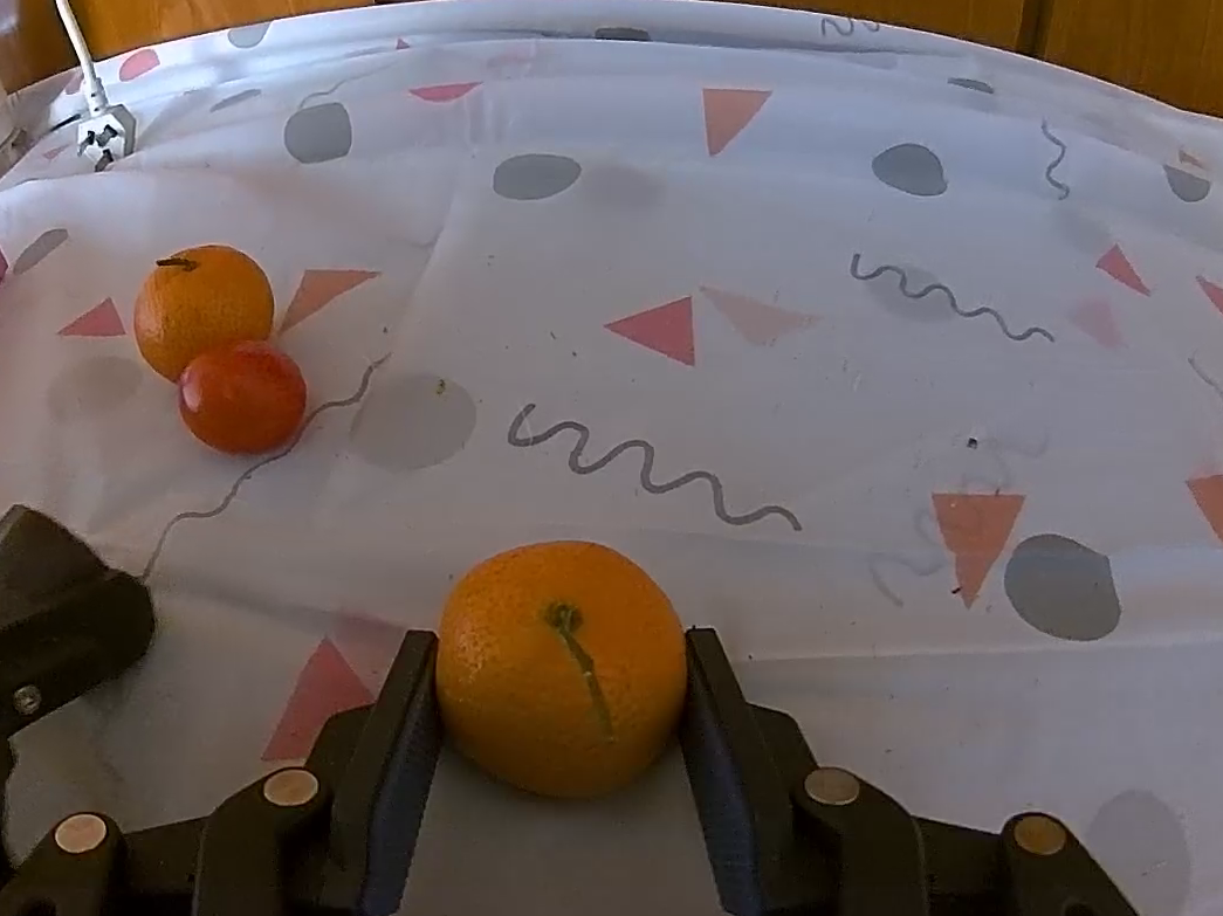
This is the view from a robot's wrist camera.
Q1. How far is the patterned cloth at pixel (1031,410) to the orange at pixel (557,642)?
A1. 0.145 metres

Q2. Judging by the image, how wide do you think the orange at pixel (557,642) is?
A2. 0.037 metres

